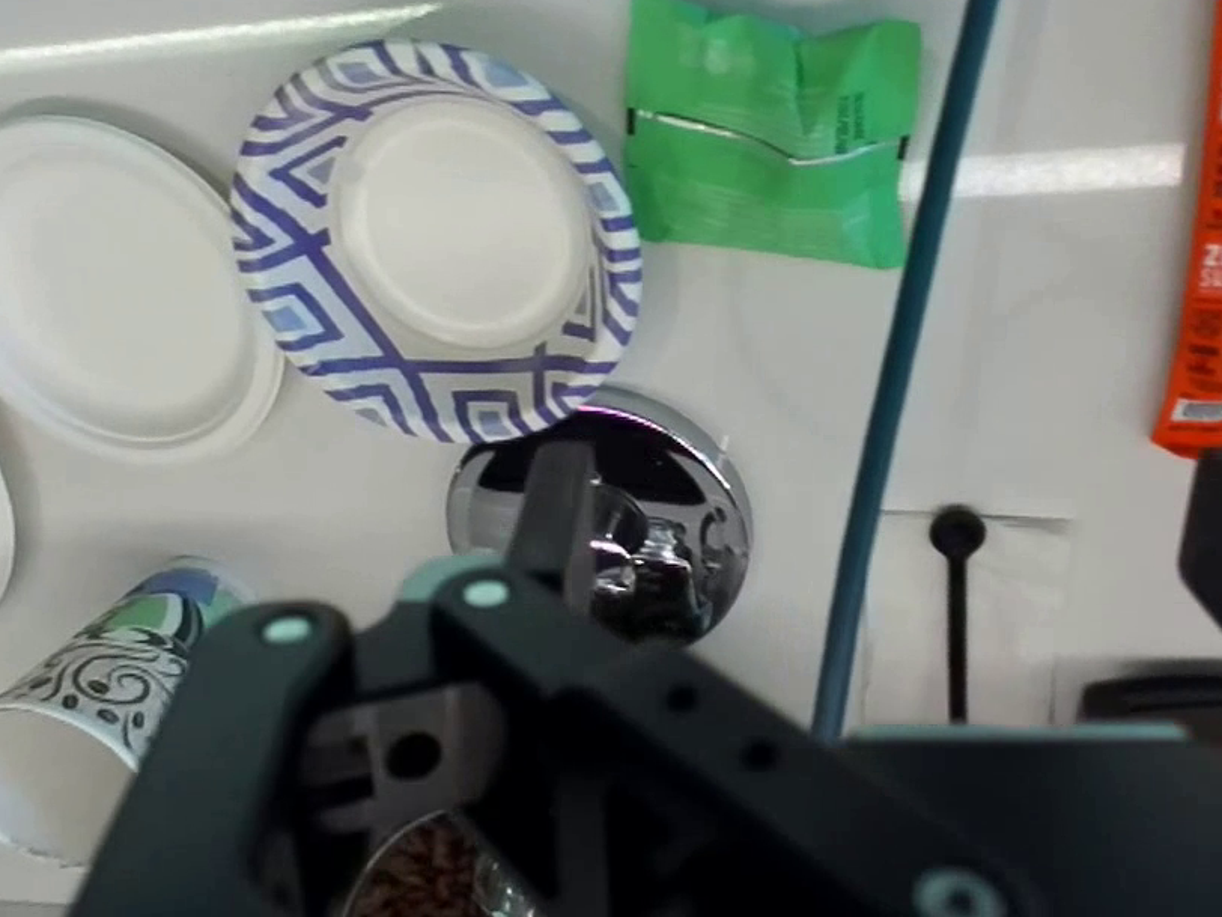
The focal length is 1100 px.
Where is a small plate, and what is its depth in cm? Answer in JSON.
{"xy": [104, 283], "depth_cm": 45.5}
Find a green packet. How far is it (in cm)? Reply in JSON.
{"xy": [765, 194], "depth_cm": 37.4}
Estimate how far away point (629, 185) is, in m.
0.395
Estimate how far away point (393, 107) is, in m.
0.399
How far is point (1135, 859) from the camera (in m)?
0.082
